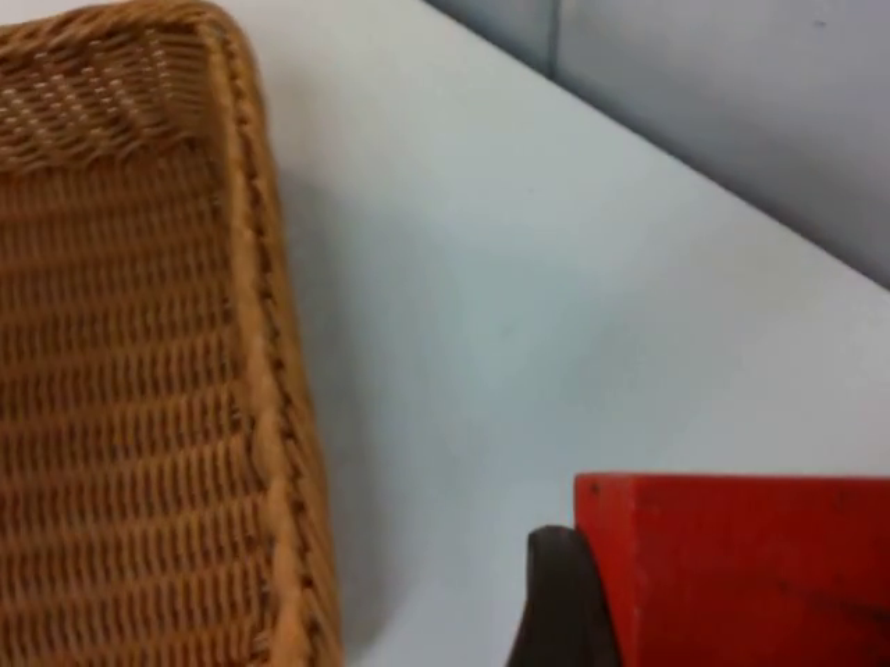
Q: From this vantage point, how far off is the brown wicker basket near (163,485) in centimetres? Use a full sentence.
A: Judging by eye, the brown wicker basket near (163,485) is 34.0 centimeters from the camera.
